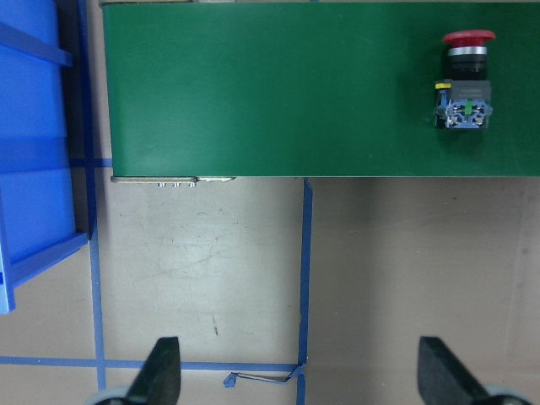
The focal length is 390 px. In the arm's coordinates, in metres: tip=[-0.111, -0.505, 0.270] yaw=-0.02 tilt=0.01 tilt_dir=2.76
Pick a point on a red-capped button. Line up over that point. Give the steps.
Red-capped button: pixel (473, 37)
Where the gripper would land: (286, 228)
Gap right in the picture ~ 0.152 m
Gap up in the picture ~ 0.171 m
Picture right, in the arm's axes = (cos(yaw), sin(yaw)) = (cos(-0.02), sin(-0.02)) = (1.000, -0.020)
Picture up, in the arm's axes = (-sin(yaw), cos(yaw)) = (0.020, 1.000)
Move = gap right * picture right + gap up * picture up = 0.152 * (1.000, -0.020) + 0.171 * (0.020, 1.000) = (0.155, 0.168) m
Target = tip + move = (-0.111, -0.505) + (0.155, 0.168) = (0.044, -0.337) m
Distance to move = sqrt(0.155**2 + 0.168**2) = 0.229 m
Already lined up (within 0.02 m)? 0.229 >= 0.02, so no
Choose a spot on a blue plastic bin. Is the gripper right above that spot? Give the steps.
Blue plastic bin: pixel (38, 235)
Where the gripper would land: (286, 228)
Gap right in the picture ~ -0.232 m
Gap up in the picture ~ 0.009 m
Picture right, in the arm's axes = (cos(yaw), sin(yaw)) = (cos(-0.02), sin(-0.02)) = (1.000, -0.020)
Picture up, in the arm's axes = (-sin(yaw), cos(yaw)) = (0.020, 1.000)
Move = gap right * picture right + gap up * picture up = -0.232 * (1.000, -0.020) + 0.009 * (0.020, 1.000) = (-0.232, 0.014) m
Target = tip + move = (-0.111, -0.505) + (-0.232, 0.014) = (-0.343, -0.491) m
Distance to move = sqrt((-0.232)**2 + 0.014**2) = 0.232 m
Lined up (within 0.02 m)? 0.232 >= 0.02, so no
